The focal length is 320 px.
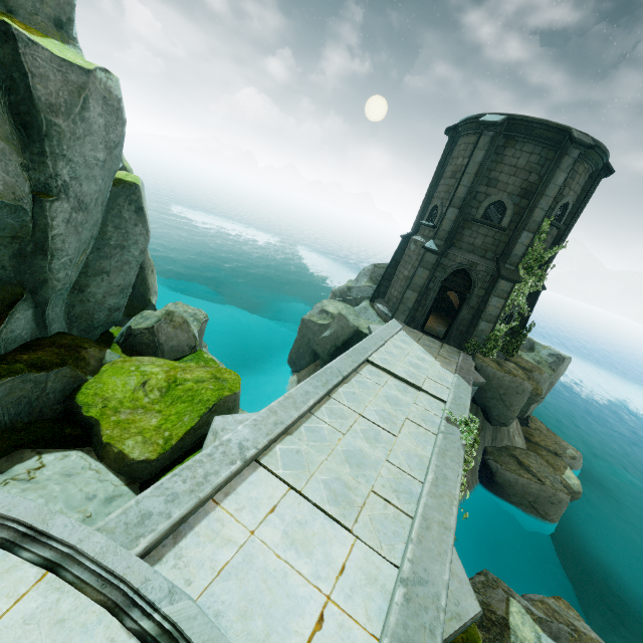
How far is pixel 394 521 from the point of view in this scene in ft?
18.2

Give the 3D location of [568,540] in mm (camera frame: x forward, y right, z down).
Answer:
(21578, 16554, 14666)

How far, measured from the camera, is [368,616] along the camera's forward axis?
164 inches

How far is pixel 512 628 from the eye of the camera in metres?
7.71

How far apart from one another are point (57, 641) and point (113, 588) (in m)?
0.51

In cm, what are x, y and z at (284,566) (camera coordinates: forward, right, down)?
(439, -50, 334)

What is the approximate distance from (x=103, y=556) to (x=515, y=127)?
57.9 ft

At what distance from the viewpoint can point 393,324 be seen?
1545 centimetres

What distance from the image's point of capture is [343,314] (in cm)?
1589

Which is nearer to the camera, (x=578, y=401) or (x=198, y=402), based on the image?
(x=198, y=402)

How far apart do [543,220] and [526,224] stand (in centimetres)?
79

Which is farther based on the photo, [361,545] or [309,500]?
[309,500]

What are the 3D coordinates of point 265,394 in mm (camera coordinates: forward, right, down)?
(17000, -2948, 3852)

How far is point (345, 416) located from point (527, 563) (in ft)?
45.1

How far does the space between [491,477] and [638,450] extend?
38.5m

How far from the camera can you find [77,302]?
7680 mm

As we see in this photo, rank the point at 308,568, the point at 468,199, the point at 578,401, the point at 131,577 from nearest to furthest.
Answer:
the point at 131,577, the point at 308,568, the point at 468,199, the point at 578,401

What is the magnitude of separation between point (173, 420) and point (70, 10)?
24.9 ft

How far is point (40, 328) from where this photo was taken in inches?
253

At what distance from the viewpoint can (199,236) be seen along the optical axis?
246 ft

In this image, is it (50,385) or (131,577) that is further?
(50,385)

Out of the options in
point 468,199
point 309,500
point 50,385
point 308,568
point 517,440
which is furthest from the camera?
point 517,440

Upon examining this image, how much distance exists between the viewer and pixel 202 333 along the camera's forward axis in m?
10.9
